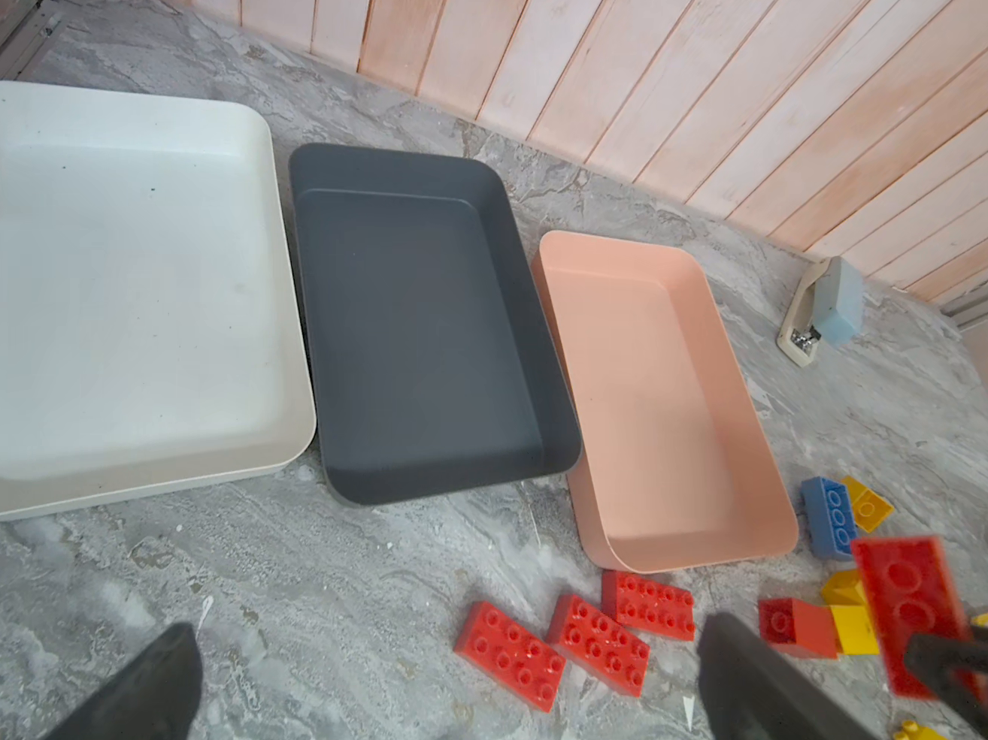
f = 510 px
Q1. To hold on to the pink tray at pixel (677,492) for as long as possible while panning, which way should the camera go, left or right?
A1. Right.

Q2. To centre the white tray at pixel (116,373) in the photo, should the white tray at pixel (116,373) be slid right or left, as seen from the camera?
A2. Right.

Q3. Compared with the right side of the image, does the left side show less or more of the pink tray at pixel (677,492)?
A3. Less.

